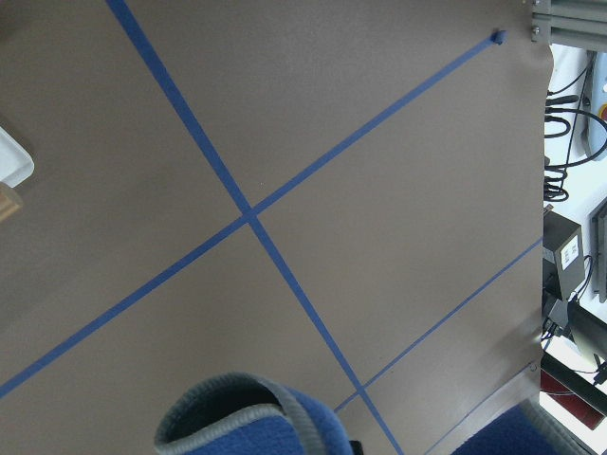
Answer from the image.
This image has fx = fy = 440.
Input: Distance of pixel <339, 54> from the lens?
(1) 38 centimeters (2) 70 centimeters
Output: 1
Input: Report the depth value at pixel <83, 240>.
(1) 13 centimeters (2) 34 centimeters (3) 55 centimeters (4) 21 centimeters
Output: 2
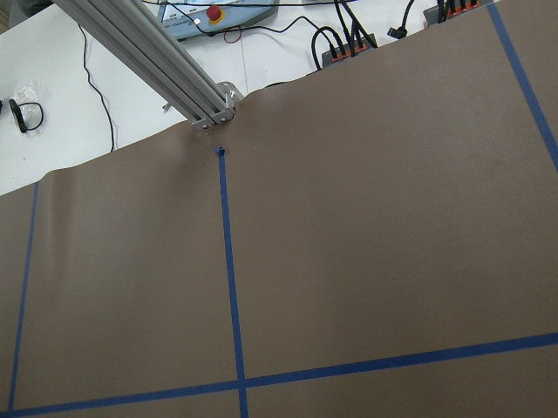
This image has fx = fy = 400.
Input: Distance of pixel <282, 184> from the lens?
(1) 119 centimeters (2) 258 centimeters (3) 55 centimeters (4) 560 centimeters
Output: 3
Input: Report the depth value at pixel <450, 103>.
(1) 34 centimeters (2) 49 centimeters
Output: 2
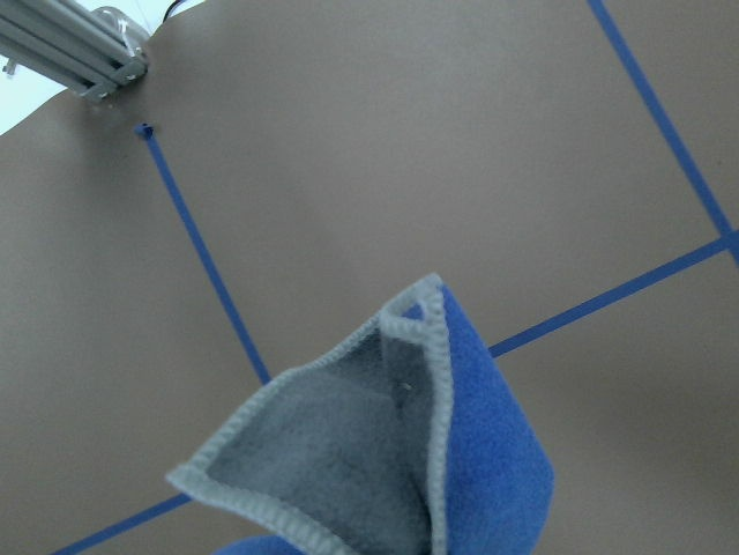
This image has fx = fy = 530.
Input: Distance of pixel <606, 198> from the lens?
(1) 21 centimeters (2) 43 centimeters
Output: 2
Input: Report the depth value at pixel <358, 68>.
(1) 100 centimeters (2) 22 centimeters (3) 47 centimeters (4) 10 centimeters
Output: 3
